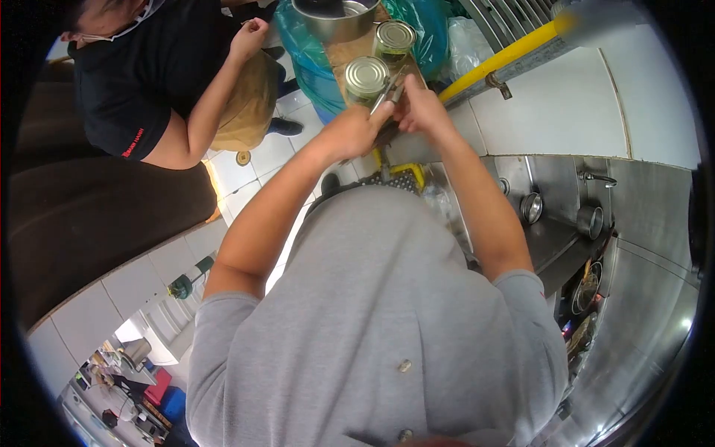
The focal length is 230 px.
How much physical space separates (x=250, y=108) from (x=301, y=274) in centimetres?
54.7

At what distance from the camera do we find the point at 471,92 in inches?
12.11

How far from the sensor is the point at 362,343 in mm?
177

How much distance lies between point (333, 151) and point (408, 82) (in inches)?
8.28

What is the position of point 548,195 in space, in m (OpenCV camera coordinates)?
(1.060, -0.138, 0.938)

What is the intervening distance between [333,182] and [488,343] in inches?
52.92

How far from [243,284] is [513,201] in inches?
52.58

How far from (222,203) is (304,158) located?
1.357 meters

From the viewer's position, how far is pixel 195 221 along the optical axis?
1179mm

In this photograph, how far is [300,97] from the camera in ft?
4.257

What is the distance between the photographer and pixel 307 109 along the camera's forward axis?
132.6 cm

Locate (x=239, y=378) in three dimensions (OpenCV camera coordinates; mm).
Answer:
(-101, 135, 142)

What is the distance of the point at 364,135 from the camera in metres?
0.328

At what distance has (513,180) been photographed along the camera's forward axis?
1.029 metres

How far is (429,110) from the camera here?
0.344m

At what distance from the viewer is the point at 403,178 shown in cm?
146.1

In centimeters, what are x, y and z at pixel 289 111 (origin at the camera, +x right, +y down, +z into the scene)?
(-44.0, -70.1, 131.5)
